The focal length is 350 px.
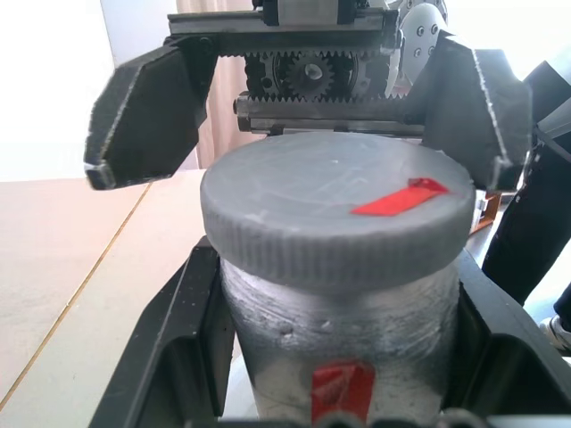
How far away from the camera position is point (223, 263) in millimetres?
66

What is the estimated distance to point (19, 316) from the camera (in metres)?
0.33

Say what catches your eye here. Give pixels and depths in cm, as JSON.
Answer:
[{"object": "jar", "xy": [339, 342], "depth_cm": 5.9}]

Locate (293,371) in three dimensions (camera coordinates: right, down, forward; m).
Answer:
(0.001, 0.029, 0.064)

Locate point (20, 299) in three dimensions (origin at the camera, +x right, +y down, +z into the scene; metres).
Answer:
(-0.270, 0.087, 0.351)

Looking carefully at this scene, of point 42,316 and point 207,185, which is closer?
point 207,185

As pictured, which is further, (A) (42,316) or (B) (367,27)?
(A) (42,316)

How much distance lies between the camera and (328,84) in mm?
114

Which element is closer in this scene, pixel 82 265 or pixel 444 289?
pixel 444 289

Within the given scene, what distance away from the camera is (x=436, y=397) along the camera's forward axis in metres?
0.07

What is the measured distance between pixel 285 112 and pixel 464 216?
79mm

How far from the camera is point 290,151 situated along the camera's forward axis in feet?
0.24

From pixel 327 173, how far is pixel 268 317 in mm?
28

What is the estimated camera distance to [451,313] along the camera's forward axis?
6.4 cm

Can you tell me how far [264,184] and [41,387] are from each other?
0.30m

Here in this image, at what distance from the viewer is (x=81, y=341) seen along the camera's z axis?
302mm

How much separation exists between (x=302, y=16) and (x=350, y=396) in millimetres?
99

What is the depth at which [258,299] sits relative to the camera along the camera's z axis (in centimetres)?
6.1
